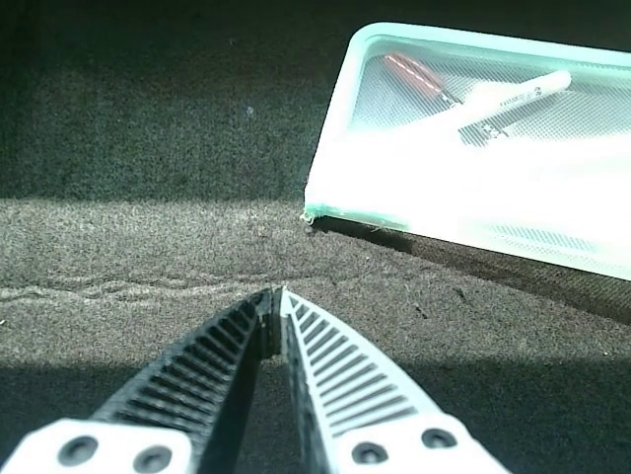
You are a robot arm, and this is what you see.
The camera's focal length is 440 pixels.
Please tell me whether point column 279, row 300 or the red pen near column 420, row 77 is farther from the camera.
That's the red pen near column 420, row 77.

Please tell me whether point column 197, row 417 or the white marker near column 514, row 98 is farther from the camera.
That's the white marker near column 514, row 98.

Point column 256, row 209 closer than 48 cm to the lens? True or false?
true

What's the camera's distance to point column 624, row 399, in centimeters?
The camera is 26.4 cm from point column 624, row 399.

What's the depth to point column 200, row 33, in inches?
11.4 in or so.

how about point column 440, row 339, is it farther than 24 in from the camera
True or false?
false

